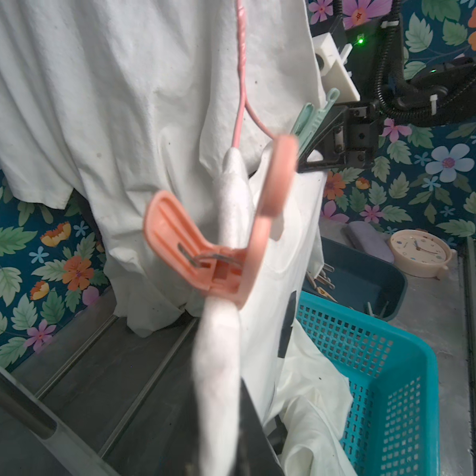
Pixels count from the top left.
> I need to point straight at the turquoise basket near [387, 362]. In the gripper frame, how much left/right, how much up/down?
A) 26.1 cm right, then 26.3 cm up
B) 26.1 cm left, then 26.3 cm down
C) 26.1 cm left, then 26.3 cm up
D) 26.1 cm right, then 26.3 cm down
D) 26.1 cm right, then 26.3 cm down
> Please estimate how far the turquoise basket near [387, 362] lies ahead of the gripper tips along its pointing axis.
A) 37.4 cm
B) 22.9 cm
B) 22.9 cm
